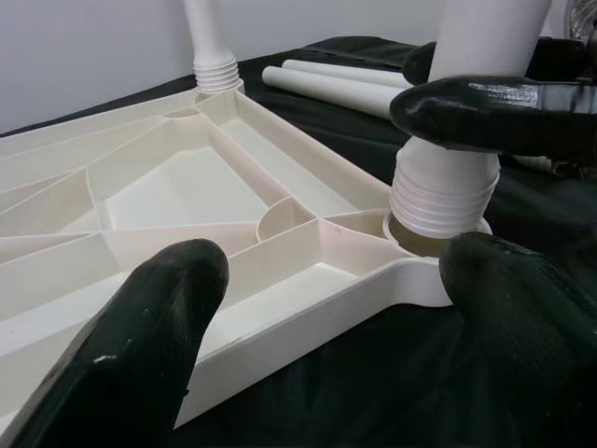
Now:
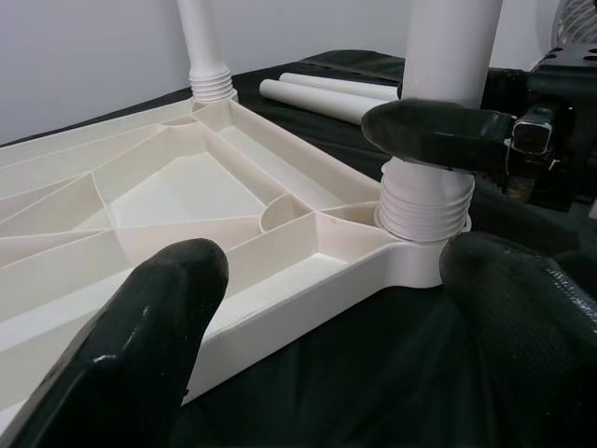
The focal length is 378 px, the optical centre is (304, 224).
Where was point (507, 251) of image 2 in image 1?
on the gripper
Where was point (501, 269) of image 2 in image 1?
on the gripper
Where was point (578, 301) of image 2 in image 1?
on the gripper
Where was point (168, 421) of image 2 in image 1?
on the gripper
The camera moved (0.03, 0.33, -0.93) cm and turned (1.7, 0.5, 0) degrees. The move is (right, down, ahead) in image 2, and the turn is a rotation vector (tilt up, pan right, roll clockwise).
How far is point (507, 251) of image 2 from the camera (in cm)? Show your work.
Match in image 1: it moves with the camera, so can't triangulate
Depth ≈ 7.9 cm
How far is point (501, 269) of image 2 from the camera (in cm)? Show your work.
Match in image 1: it moves with the camera, so can't triangulate
Depth ≈ 7.7 cm
